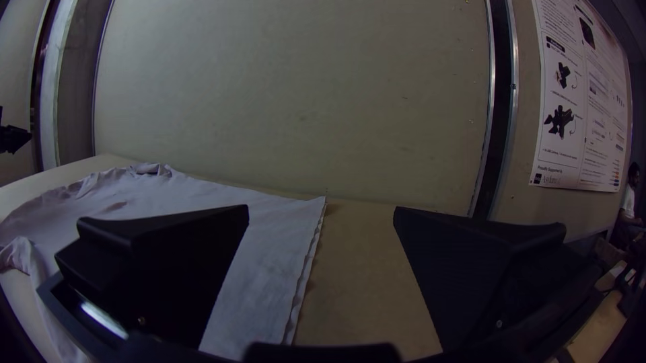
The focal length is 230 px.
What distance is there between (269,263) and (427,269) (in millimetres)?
262

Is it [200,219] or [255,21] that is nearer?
[200,219]

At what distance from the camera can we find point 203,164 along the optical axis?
0.613 metres

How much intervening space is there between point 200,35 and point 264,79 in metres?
0.270

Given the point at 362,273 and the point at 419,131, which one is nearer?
the point at 362,273

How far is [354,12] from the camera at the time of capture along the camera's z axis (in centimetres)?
50.5

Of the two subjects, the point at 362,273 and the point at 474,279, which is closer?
the point at 474,279

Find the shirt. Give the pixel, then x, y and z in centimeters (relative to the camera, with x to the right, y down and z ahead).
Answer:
(270,261), at (-7.1, 15.0, 28.9)

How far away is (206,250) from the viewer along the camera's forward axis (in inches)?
2.70

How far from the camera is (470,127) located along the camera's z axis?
513mm

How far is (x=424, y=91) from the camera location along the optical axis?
516mm

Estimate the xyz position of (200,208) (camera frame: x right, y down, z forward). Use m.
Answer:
(-0.227, 0.103, 0.384)

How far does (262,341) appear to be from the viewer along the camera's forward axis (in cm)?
15.8

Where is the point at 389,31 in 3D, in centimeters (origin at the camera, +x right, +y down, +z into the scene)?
(16.8, -30.5, 50.3)

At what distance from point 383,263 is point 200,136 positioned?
57.1cm

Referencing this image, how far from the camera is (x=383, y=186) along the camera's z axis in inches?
22.08

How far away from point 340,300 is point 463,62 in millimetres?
599

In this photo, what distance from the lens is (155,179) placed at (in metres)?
0.490
